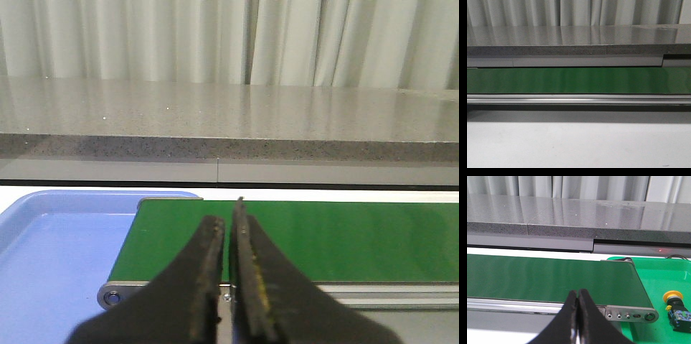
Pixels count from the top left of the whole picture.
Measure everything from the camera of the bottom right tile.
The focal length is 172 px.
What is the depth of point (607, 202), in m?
1.001
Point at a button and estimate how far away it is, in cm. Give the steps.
Pixel: (677, 307)
Edges: (672, 290), (684, 332)
Size in the image = √((684 − 672)² + (332 − 290)²) = 44 px
True size ≈ 8.2 cm
Depth = focal length × true size ÷ size in the image = 172 × 8.2 ÷ 44 = 32.1 cm
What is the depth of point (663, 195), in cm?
107.2
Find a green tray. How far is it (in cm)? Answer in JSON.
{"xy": [648, 270], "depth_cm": 50.1}
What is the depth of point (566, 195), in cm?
107.6
